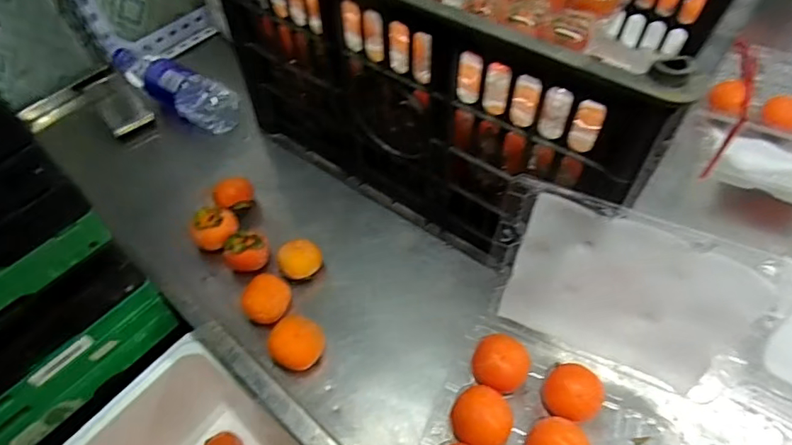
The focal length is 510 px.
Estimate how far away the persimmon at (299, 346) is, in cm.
51.6
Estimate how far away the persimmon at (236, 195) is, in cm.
62.5
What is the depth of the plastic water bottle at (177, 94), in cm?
74.1
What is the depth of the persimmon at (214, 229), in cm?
59.8
